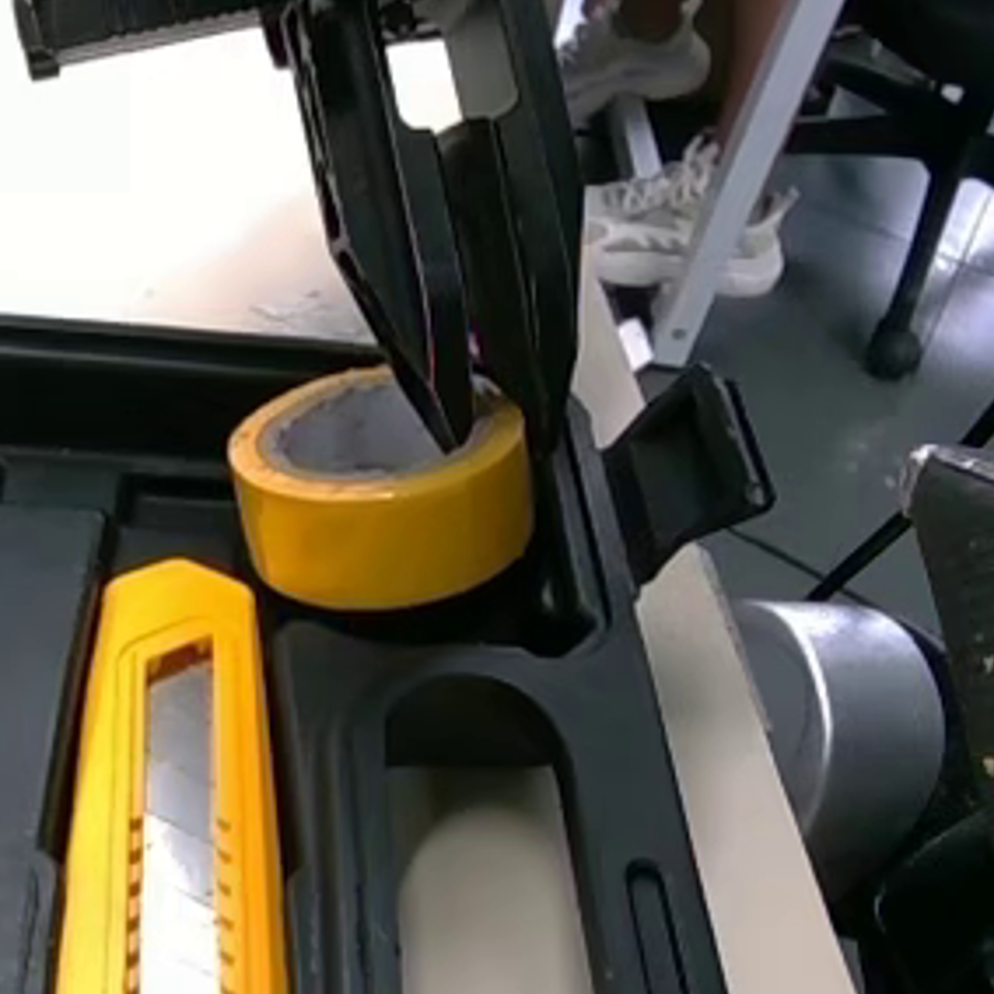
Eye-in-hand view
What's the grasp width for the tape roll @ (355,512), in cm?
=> 4 centimetres
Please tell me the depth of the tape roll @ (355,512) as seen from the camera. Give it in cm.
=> 20 centimetres
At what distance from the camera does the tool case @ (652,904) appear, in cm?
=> 18 centimetres
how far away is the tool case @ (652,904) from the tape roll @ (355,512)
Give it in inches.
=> 3 inches
